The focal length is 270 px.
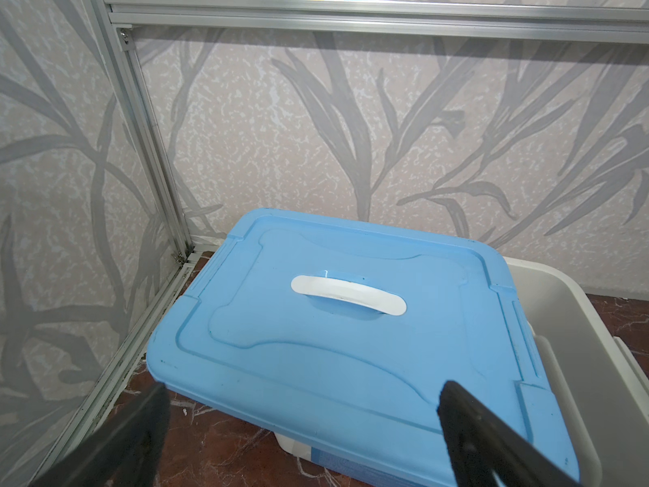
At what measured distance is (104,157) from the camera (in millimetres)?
389

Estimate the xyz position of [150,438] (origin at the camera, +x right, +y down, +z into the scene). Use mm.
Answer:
(-54, 57, 81)

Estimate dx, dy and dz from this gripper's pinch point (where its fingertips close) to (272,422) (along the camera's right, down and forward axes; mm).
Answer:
(-30, 70, 102)

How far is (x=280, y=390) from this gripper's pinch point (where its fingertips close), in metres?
0.129

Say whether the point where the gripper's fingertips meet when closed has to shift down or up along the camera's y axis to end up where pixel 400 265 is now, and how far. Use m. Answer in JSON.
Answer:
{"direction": "up", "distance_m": 0.027}

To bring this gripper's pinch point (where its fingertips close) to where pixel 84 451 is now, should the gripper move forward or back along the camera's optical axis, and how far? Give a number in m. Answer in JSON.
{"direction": "back", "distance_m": 0.033}

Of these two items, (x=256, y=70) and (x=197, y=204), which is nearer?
(x=256, y=70)

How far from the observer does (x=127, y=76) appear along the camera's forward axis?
389 mm

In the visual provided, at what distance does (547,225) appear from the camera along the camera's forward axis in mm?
533

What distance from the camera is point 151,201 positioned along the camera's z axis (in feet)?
1.644

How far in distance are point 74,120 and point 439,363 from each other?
0.507m

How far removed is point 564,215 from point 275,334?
556mm

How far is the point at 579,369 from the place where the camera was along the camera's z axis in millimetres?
281

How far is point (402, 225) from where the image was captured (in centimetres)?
55.4

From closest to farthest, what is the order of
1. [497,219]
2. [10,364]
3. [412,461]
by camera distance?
[412,461] < [10,364] < [497,219]

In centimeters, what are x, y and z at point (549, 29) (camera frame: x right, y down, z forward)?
(25.7, -23.0, 33.4)

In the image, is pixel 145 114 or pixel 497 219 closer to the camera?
pixel 145 114

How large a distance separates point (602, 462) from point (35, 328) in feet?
1.964

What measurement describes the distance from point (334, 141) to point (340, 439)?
39.6cm

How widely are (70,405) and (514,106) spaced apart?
2.502 feet

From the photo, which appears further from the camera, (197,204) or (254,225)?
(197,204)

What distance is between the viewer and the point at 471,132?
1.457 ft

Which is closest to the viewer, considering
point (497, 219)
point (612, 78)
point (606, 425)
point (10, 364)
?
point (606, 425)

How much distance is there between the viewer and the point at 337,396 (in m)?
0.212

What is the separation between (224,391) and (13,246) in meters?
0.305

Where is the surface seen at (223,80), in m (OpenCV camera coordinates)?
(-0.159, -0.237, 0.412)

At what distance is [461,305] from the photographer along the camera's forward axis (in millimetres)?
280
